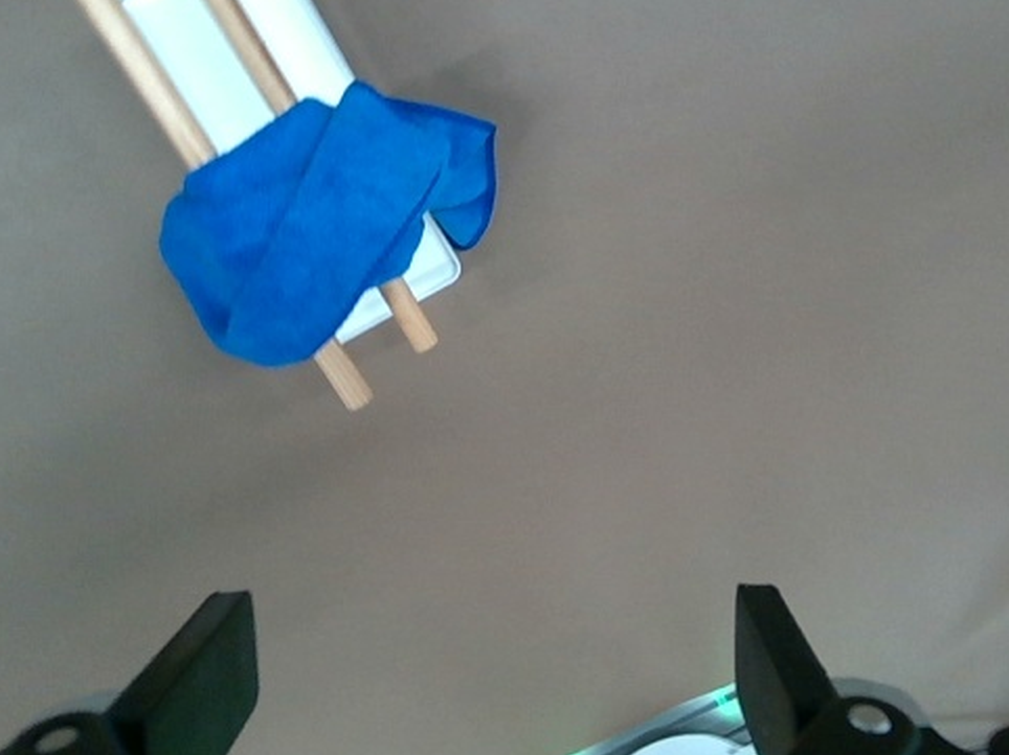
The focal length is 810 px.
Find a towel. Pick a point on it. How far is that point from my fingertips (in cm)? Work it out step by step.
Where the fingertips would meet: at (499, 602), depth ≈ 16.4 cm
Towel: at (304, 218), depth ≈ 37.4 cm
Forward = object depth - fingertip depth = 37.4 - 16.4 = 21.0 cm
Right of the fingertips ≈ -10.3 cm
Down from the fingertips ≈ -9.8 cm
Total distance = sqrt(forward^2 + right^2 + down^2) = sqrt(21.0^2 + (-10.3)^2 + (-9.8)^2) = 25.4 cm
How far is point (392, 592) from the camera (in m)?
0.590
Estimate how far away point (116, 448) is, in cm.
52.7
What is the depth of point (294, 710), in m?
0.601
